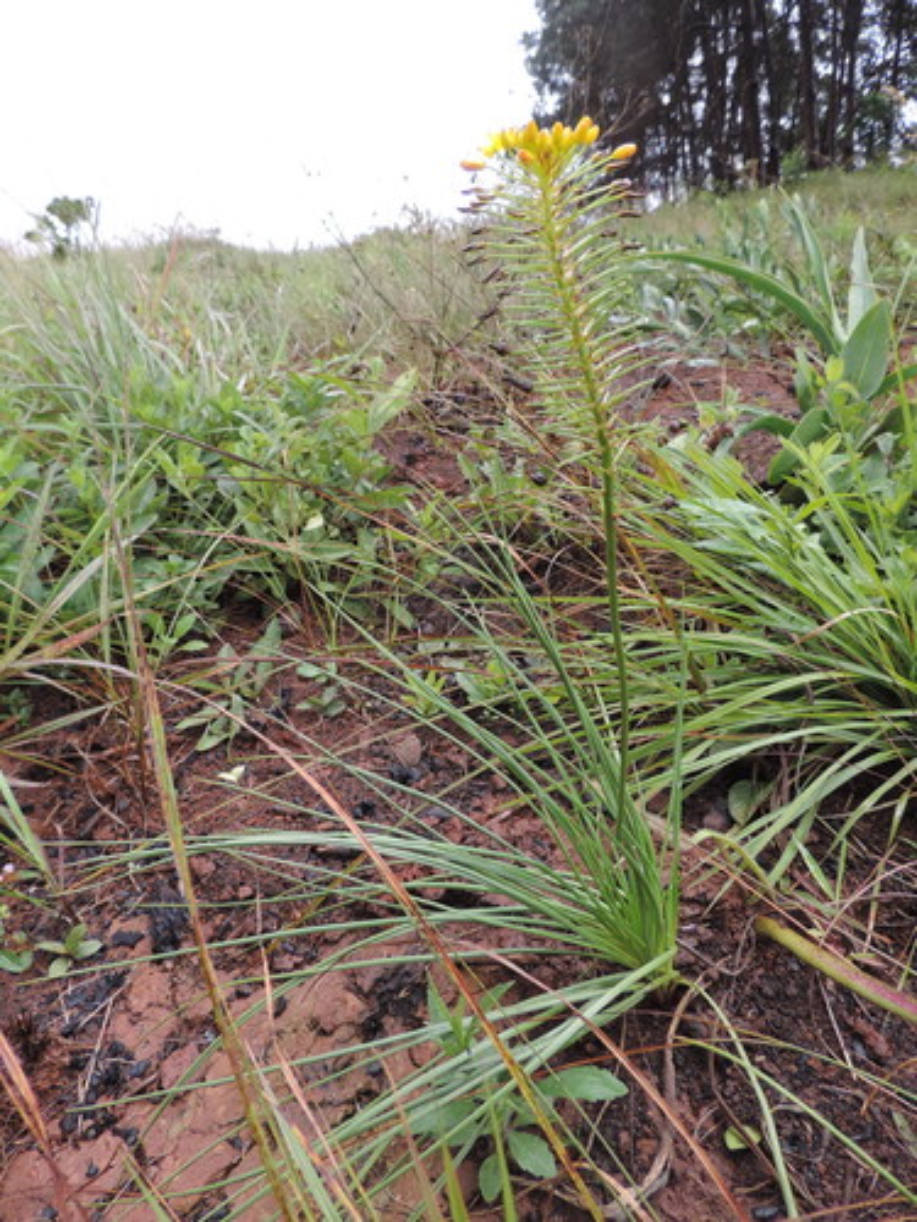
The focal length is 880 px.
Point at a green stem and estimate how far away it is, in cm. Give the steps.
Pixel: (602, 436)
Endpoints: (548, 172), (622, 807)
Size in the image = sqrt((622 - 548)**2 + (807 - 172)**2) = 639 px
Physical size ~ 38.2 cm
Depth = focal length * physical size / size in the image = 880 * 38.2 / 639 = 52.6 cm
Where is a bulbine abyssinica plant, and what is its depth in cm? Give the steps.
Pixel: (568, 299)
Endpoints: (534, 123), (622, 802)
Size in the image = sqrt((622 - 534)**2 + (802 - 123)**2) = 685 px
Physical size ~ 41.6 cm
Depth = focal length * physical size / size in the image = 880 * 41.6 / 685 = 53.4 cm
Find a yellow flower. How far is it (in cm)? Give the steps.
Pixel: (544, 142)
Endpoints: (482, 150), (597, 135)
Size in the image = sqrt((597 - 482)**2 + (150 - 135)**2) = 116 px
Physical size ~ 6.7 cm
Depth = focal length * physical size / size in the image = 880 * 6.7 / 116 = 50.8 cm
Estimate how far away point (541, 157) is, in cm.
50.7
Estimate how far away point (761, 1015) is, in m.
0.764
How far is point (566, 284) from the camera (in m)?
0.520
